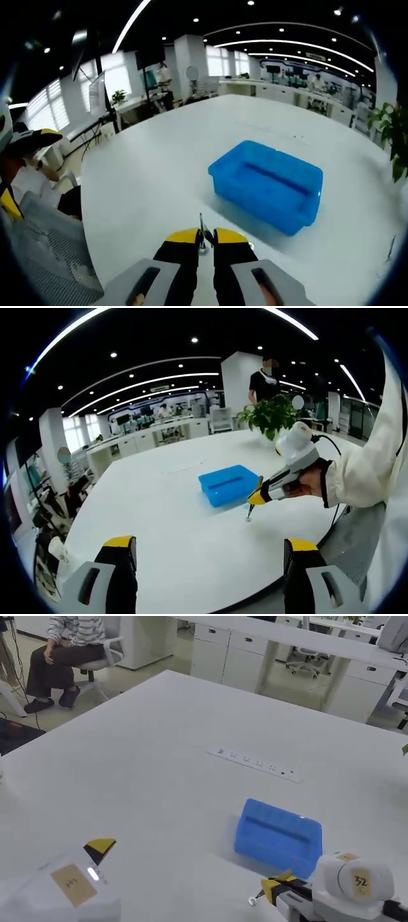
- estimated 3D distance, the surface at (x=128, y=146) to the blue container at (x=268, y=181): 44 cm
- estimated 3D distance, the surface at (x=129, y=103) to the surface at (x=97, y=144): 161 cm
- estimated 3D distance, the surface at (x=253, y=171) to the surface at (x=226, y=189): 9 cm
